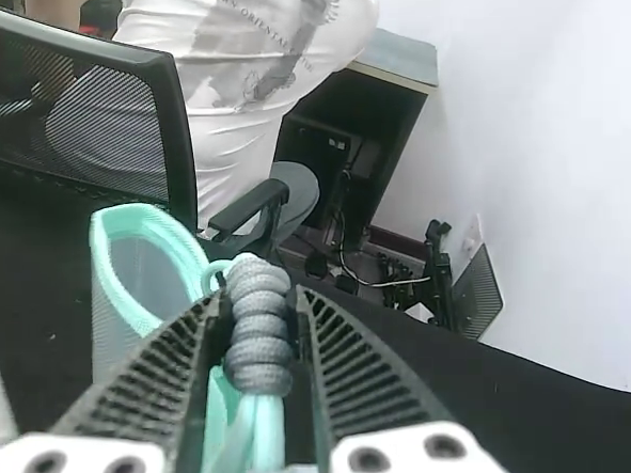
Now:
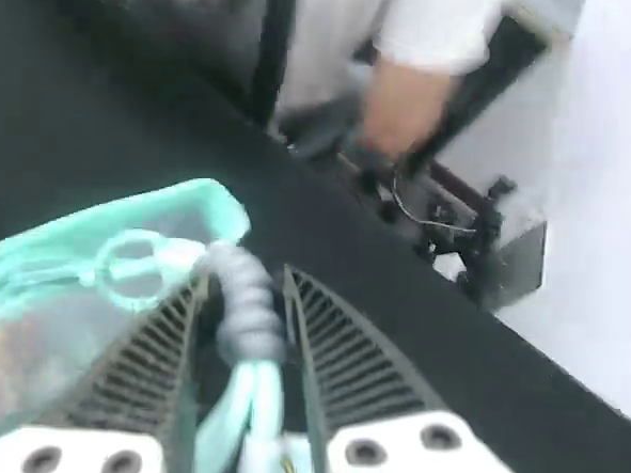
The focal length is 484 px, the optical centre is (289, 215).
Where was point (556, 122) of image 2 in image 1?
[462, 159]
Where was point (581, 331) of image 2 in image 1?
[548, 334]
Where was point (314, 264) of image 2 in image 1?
hidden
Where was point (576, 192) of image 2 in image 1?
[499, 213]
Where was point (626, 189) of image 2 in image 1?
[537, 196]
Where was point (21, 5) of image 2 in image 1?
out of view
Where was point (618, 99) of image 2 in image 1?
[504, 125]
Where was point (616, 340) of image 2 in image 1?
[580, 330]
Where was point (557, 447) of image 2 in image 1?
[553, 439]
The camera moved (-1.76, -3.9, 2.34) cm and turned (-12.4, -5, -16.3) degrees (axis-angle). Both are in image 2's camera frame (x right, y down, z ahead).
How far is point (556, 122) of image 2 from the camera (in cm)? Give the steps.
Match in image 1: (462, 159)
Lens distortion: small
Corrected for the turn = (462, 159) rotated by (12.4, 5, 16.3) degrees = (544, 108)
Shift in y = 108 - 122 = -14 px
Pixels from centre = 108 - 215 = -107 px
Depth = (focal length * move down - pixels from centre * move ahead) / shift = (484 * (-3.9) - (-107) * 2.34) / (-14) = (-1887.6 - (-250.38)) / (-14) = -1637.22 / (-14) = 116.9 cm
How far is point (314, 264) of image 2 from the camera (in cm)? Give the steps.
Match in image 1: hidden, so can't triangulate
Depth ≈ 45.6 cm
